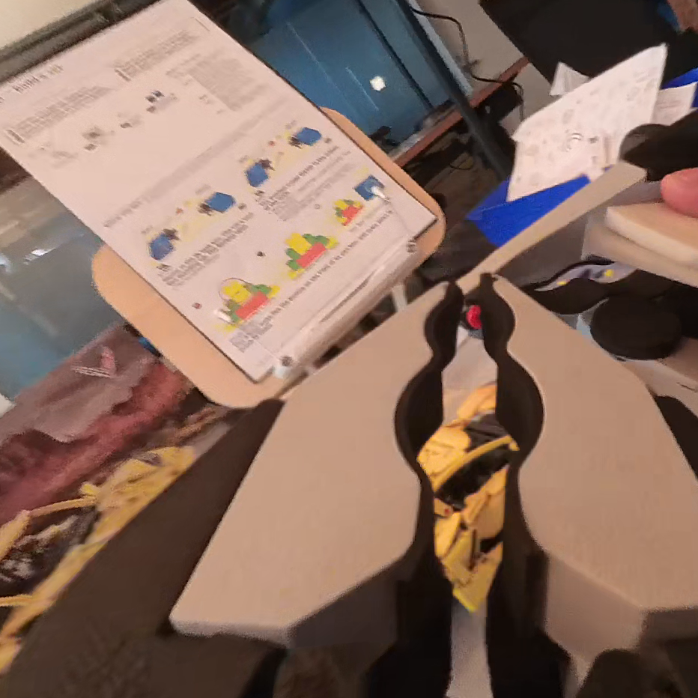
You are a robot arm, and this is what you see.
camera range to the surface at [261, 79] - 77 centimetres.
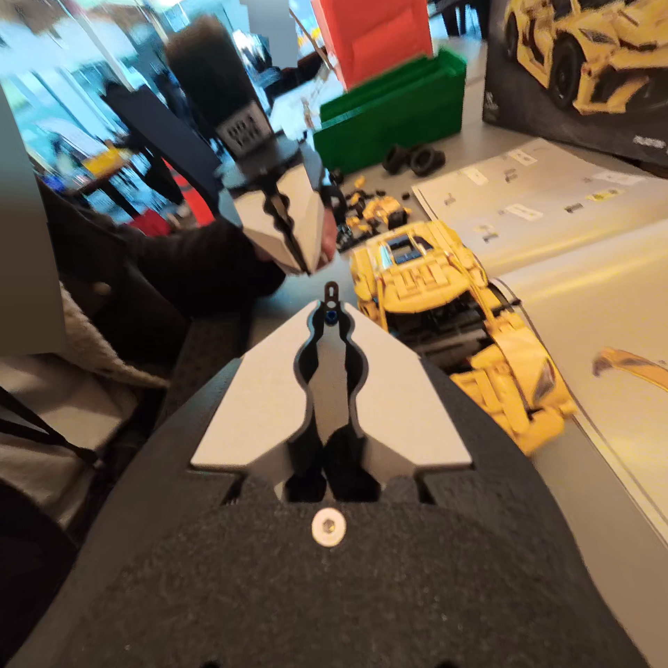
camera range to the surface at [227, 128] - 23 centimetres.
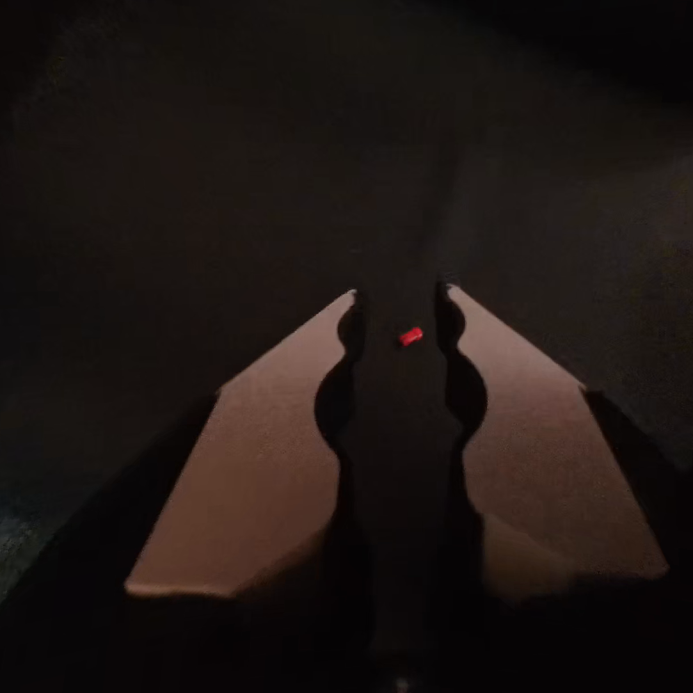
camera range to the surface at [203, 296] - 23 centimetres.
